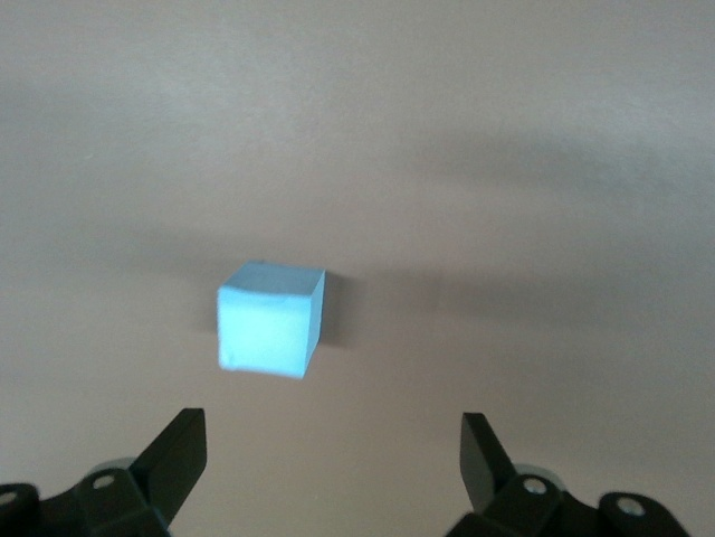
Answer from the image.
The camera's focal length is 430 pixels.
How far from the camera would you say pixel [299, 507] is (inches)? 15.7 in
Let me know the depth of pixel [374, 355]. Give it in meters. 0.345 m
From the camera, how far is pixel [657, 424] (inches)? 13.6 in
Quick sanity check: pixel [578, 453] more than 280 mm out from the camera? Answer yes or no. Yes
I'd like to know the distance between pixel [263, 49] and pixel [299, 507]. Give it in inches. 15.0 in
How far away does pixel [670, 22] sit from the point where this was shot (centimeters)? 26.0 cm
